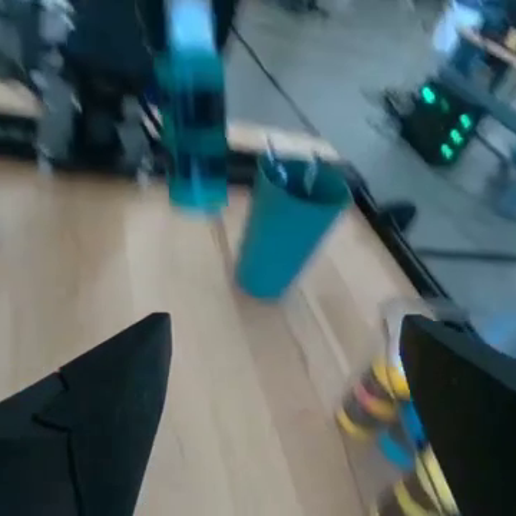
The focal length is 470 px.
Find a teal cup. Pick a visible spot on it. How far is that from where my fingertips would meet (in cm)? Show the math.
Where the fingertips would meet: pixel (292, 333), depth ≈ 10.9 cm
Teal cup: pixel (293, 178), depth ≈ 43.6 cm
Ahead = object depth − fingertip depth = 43.6 − 10.9 = 32.7 cm
Right of the fingertips ≈ 3.2 cm
Down from the fingertips ≈ -8.9 cm
Total distance = √(ahead² + right² + down²) = √(32.7² + 3.2² + (-8.9)²) = 34.0 cm
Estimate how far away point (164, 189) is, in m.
0.54
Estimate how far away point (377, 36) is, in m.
5.28
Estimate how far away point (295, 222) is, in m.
0.39
